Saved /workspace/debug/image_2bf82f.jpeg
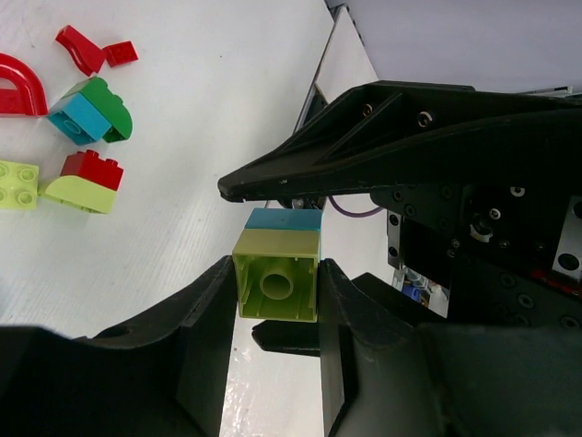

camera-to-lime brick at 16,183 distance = 23.6 centimetres
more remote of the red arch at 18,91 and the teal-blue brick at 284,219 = The red arch
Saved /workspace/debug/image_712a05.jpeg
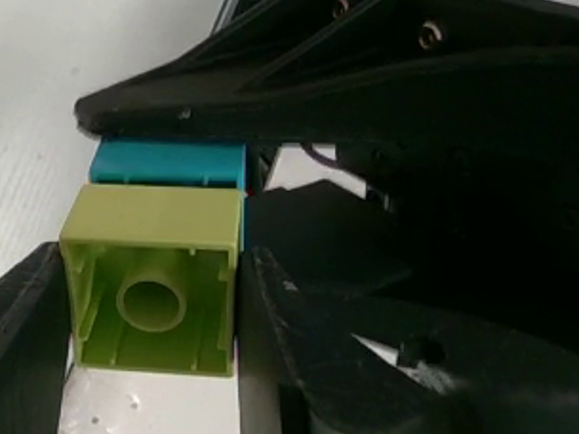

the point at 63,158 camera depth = 40.6 centimetres
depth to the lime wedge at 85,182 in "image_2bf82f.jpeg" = 26.1 centimetres
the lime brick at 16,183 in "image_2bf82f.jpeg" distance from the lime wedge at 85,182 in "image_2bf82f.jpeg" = 4.1 centimetres
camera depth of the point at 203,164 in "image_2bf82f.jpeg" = 39.1 centimetres
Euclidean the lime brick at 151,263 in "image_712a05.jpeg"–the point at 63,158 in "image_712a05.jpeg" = 29.3 centimetres
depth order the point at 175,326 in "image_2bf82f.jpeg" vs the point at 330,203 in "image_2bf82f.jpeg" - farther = The point at 330,203 in "image_2bf82f.jpeg"
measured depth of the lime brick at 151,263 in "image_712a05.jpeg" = 13.5 centimetres
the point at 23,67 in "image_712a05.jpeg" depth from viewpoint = 37.3 centimetres
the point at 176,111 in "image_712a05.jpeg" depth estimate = 15.2 centimetres
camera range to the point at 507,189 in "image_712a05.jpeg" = 17.6 centimetres
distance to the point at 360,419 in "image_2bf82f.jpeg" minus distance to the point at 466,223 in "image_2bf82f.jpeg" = -8.2 centimetres
